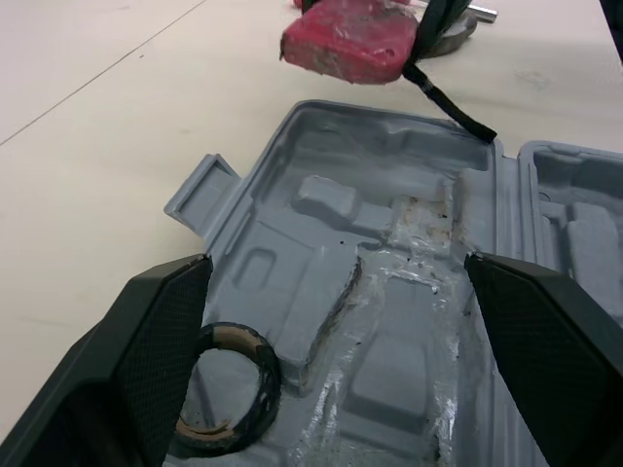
Query: When you look at this photo, can you tell me which of the two, pixel <72, 348> or pixel <578, 243>, is positioned farther away from the camera that took it? Answer in a sentence.
Result: Pixel <578, 243> lies farther out.
Query: For pixel <296, 236> and pixel <336, 305>, whose distance to the camera is larger? Tell me briefly.
Result: Pixel <296, 236>, by depth.
Query: What depth would a depth sensor at the camera report for pixel <300, 160>? Answer in a sentence.
Result: It's roughly 21.8 cm from the lens.
Query: Let me know the depth of pixel <365, 181>. Tell me briefly.
Result: Roughly 21.0 cm.
